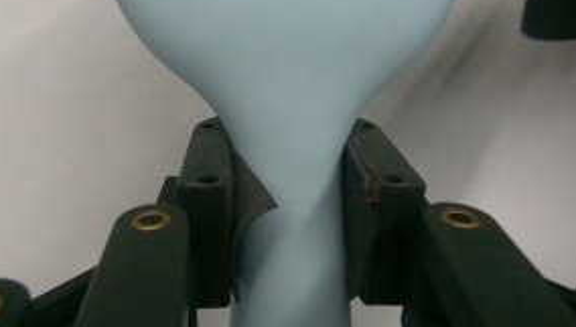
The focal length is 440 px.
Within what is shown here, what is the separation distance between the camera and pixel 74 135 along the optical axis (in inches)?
6.35

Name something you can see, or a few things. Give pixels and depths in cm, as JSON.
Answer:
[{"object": "pale blue hairbrush", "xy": [286, 68], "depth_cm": 8.4}]

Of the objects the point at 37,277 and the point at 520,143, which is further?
the point at 520,143

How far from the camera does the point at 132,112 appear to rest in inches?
6.65

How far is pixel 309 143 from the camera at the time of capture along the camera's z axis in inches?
3.61

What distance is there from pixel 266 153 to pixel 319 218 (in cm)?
1.8

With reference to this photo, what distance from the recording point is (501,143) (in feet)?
0.615

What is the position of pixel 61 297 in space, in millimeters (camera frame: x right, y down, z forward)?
(-35, 21, 65)

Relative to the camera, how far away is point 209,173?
0.082m

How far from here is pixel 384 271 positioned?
0.271ft

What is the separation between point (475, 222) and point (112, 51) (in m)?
0.158

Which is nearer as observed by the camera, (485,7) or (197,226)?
(197,226)

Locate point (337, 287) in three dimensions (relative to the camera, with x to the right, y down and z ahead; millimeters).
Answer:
(10, 26, 92)

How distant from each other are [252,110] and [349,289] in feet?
0.138

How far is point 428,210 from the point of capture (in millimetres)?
80

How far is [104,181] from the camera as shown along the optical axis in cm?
15.4

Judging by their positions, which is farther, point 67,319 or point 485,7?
point 485,7

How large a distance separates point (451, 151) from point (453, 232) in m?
0.116
